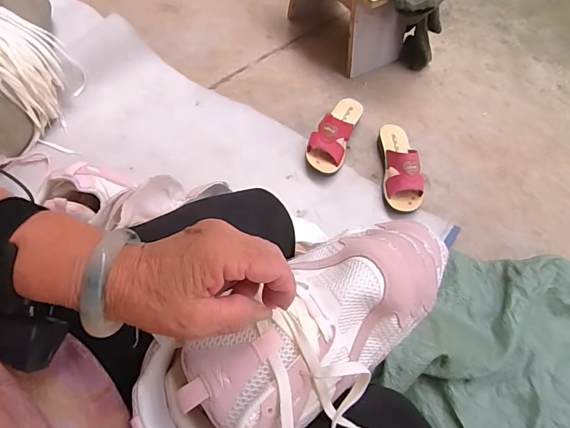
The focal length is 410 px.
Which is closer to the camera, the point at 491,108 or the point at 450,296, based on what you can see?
the point at 450,296

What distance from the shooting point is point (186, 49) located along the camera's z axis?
3.591 ft

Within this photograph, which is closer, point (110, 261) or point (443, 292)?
point (110, 261)

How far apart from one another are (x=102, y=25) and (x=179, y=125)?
14.56 inches

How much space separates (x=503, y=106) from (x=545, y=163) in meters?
0.202

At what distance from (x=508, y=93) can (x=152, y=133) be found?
36.46 inches

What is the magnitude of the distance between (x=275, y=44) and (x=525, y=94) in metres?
0.682

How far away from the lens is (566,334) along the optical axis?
762mm

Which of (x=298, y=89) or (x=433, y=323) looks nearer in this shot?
(x=433, y=323)

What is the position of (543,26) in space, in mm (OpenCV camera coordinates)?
(781, -564, 1239)

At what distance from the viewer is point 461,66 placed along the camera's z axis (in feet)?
3.694

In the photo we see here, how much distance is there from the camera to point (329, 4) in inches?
44.73

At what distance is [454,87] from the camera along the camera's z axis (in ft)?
3.553

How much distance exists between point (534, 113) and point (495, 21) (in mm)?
380

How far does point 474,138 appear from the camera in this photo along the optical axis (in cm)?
99.4

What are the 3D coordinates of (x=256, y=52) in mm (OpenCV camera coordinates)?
(-77, -435, 1106)

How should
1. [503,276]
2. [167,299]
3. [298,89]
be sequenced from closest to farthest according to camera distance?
1. [167,299]
2. [503,276]
3. [298,89]

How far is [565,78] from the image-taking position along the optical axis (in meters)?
1.119

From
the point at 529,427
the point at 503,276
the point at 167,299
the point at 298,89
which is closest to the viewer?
the point at 167,299

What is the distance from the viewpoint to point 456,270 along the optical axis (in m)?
0.790

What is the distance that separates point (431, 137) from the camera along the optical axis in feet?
3.238

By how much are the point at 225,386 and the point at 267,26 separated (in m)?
1.097

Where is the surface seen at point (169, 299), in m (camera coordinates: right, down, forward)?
(-0.064, 0.047, 0.229)
